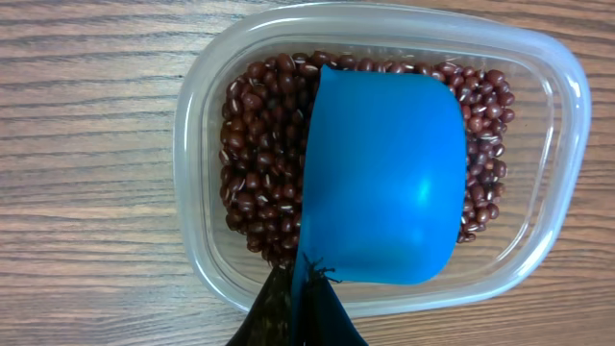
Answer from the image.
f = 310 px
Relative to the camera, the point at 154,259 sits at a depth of 186 millimetres.
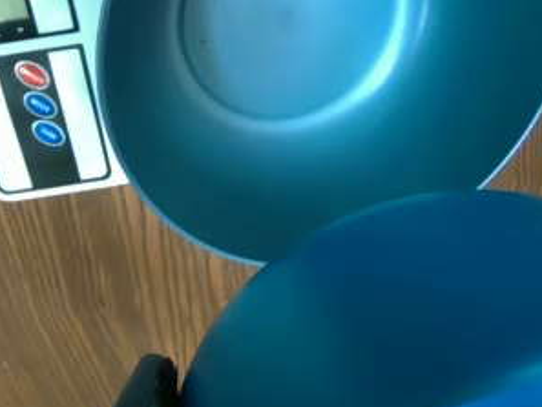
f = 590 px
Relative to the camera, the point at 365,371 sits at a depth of 65 millimetres.
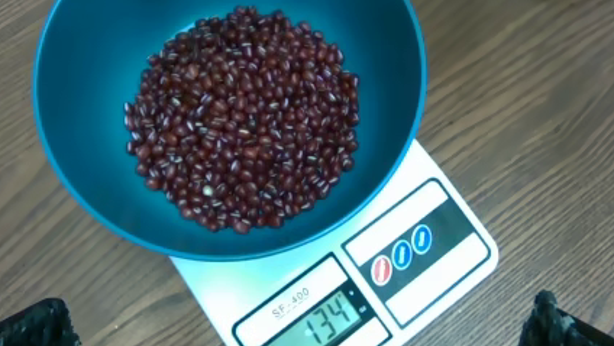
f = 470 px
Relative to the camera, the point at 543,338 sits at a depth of 90 millimetres.
